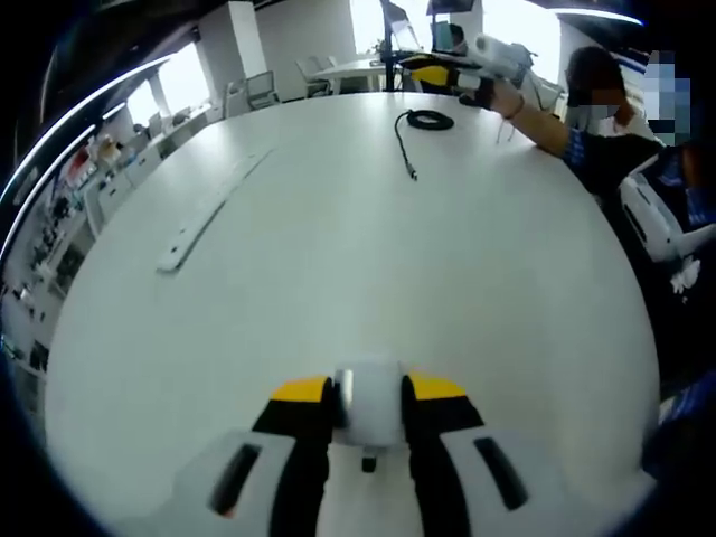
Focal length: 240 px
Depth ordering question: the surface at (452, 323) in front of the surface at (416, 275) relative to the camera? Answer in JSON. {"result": true}
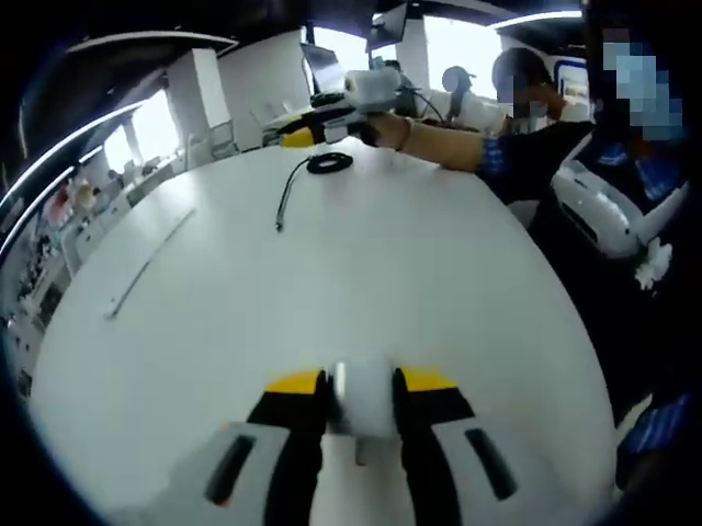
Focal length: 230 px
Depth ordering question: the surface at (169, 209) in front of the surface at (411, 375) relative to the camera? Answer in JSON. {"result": false}
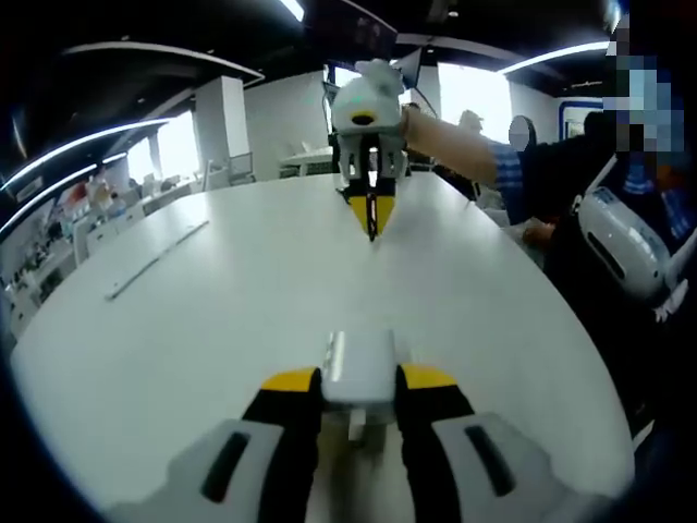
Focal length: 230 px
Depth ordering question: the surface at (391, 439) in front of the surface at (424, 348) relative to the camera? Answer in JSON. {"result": true}
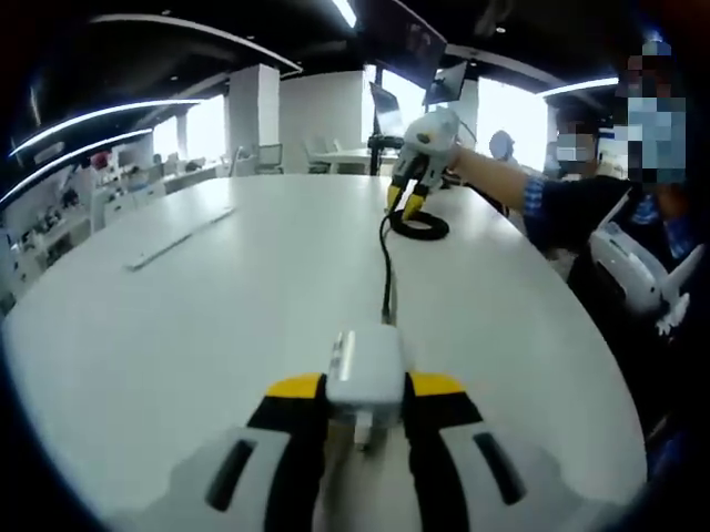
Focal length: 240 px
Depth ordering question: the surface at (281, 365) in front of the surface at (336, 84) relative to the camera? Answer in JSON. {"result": true}
